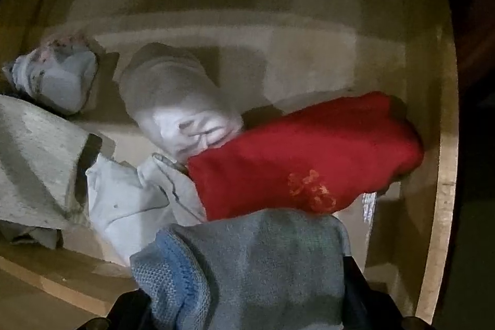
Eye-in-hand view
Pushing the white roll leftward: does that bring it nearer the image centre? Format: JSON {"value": "no"}
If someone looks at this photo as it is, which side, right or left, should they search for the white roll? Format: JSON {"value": "left"}
